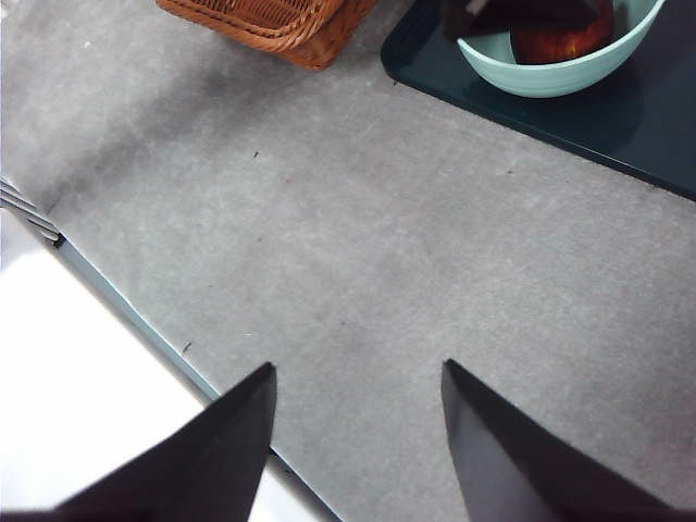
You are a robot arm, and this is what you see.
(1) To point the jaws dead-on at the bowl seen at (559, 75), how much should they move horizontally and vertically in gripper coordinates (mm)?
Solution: 109 mm to the right and 69 mm up.
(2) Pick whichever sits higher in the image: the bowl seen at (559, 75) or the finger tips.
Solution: The bowl seen at (559, 75).
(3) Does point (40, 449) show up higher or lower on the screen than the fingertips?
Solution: Lower.
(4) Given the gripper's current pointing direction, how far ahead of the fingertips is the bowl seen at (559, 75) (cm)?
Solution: 18.0 cm.
